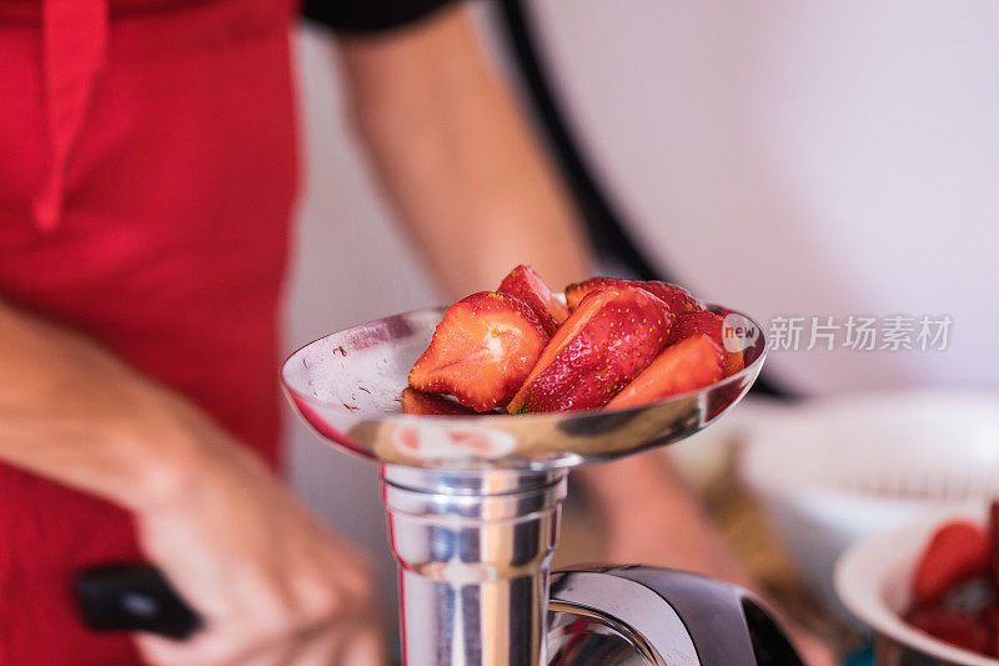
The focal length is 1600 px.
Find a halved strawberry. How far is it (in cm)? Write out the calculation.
Location: (596, 351)
Opposite edges: (512, 412), (659, 300)
Size in the image = √((659 - 512)² + (412 - 300)²) = 185 px
Actual size ≈ 6.3 cm
Depth = focal length · actual size / size in the image = 1600 · 6.3 / 185 = 54.5 cm
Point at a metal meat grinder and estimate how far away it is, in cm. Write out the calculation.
Location: (515, 519)
Opposite edges: (286, 365), (796, 661)
Size in the image = √((796 - 286)² + (661 - 365)²) = 590 px
Actual size ≈ 20.3 cm
Depth = focal length · actual size / size in the image = 1600 · 20.3 / 590 = 55.1 cm
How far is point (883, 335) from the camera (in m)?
0.573
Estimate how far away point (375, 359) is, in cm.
57.1
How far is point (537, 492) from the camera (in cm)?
54.3
